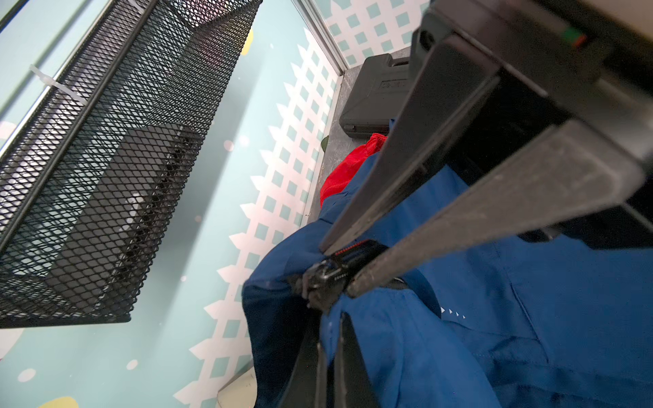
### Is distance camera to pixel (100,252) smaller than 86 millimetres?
No

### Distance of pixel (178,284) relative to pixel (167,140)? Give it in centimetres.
Roughly 26.0 centimetres.

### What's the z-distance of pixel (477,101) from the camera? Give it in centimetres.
6.5 centimetres.

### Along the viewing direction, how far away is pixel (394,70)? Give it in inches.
Roughly 19.6 inches from the viewpoint.

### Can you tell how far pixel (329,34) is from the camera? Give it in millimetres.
662 millimetres.

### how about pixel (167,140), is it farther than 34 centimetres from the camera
No

